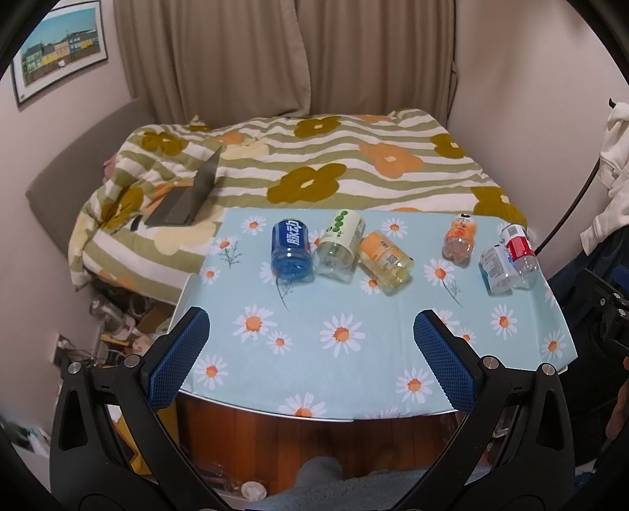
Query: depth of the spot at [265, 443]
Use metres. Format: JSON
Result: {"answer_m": 0.731}
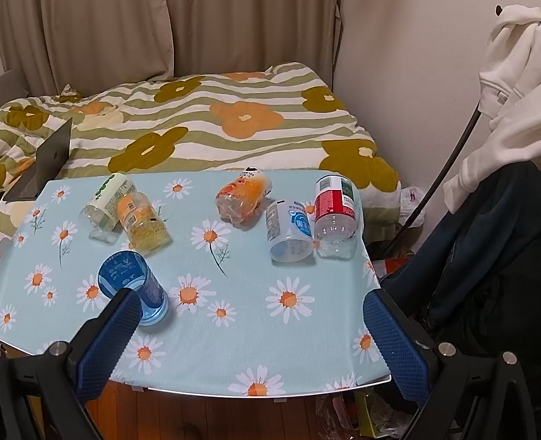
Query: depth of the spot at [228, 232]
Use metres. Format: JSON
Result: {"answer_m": 0.415}
